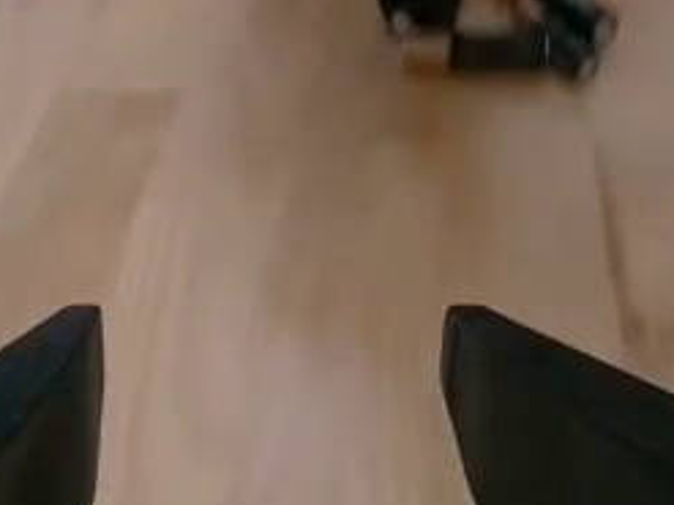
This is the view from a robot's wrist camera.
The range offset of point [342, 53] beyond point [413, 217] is 2.3 inches.
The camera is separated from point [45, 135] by 12.0 inches.
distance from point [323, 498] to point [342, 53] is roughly 7.0 inches
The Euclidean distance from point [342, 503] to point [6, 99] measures 8.1 inches.
